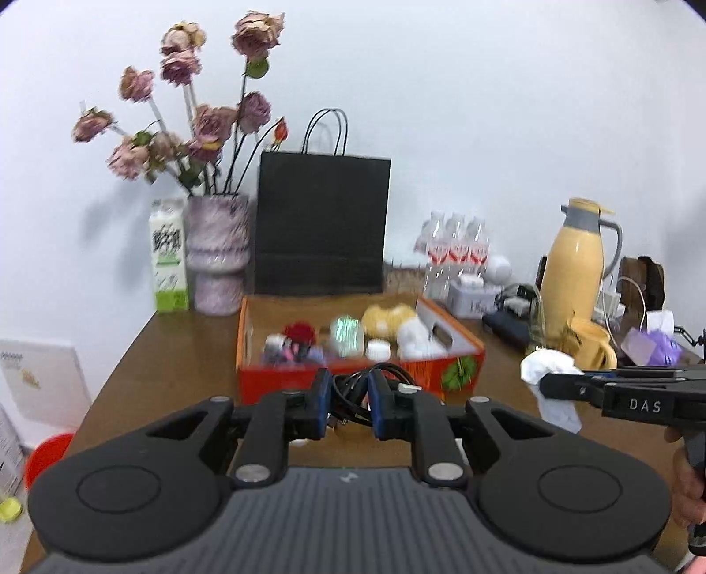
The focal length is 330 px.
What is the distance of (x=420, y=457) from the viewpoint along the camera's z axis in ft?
0.215

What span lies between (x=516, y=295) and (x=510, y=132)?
0.460 m

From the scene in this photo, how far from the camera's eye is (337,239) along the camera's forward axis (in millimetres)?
640

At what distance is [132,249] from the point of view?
0.655 metres

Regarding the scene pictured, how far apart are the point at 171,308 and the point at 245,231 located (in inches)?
9.14

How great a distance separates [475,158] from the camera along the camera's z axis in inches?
29.21

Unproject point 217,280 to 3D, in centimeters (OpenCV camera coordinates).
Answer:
(-26.4, -2.9, 61.7)

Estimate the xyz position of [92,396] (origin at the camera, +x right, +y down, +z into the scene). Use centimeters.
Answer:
(-79.7, 31.4, 74.9)

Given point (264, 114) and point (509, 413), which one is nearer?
point (509, 413)

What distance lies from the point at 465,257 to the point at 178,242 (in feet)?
2.163

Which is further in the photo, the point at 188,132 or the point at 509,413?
the point at 188,132

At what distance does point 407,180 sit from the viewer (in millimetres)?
733

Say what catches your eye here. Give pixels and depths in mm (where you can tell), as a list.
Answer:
- coiled black cable (358, 389)
- plush toy (388, 316): 576 mm
- brown counter (177, 371): 437 mm

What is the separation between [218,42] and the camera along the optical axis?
1.750ft

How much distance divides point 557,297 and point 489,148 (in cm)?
41.9

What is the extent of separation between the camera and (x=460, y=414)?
0.301ft

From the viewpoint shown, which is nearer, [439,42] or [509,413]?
[509,413]

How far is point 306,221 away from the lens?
618 millimetres
